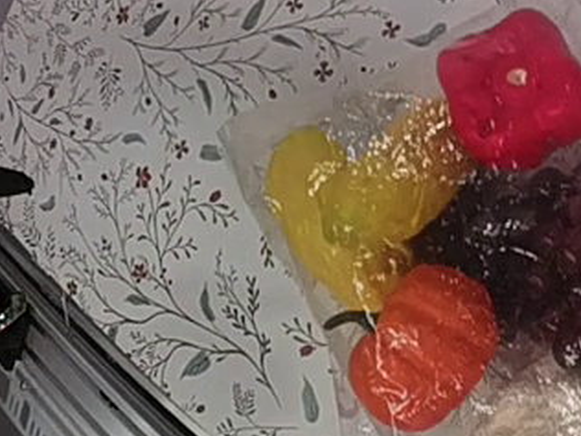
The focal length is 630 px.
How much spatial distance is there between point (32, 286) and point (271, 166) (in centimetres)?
35.2

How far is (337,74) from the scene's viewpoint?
0.41 meters

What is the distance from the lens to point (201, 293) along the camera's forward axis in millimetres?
455

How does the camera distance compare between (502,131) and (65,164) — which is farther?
(65,164)

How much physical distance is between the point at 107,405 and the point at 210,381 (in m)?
0.12

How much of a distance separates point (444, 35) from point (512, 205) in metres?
0.14

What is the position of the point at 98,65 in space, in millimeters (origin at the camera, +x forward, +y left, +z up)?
(559, 180, 144)

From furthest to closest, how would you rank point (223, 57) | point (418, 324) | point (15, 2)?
point (15, 2) → point (223, 57) → point (418, 324)

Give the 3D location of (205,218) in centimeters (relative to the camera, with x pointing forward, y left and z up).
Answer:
(46.0, 6.3, 0.0)

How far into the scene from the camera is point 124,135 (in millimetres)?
524

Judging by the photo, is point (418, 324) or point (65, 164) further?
point (65, 164)

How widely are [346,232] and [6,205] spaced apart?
46.6 cm

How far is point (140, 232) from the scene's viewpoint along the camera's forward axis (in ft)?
1.64

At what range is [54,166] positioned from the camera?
0.58 m

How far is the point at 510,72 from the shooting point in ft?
0.85

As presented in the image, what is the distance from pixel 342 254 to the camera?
0.30m

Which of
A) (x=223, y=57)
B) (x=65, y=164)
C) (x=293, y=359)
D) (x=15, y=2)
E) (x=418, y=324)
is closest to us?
(x=418, y=324)

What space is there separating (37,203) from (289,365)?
331 mm

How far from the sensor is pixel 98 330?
51.9 cm

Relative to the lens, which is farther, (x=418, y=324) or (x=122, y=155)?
(x=122, y=155)

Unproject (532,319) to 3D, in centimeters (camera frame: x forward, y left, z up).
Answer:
(26.3, -10.8, -4.4)

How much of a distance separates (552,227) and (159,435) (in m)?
0.35

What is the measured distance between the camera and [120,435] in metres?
0.49
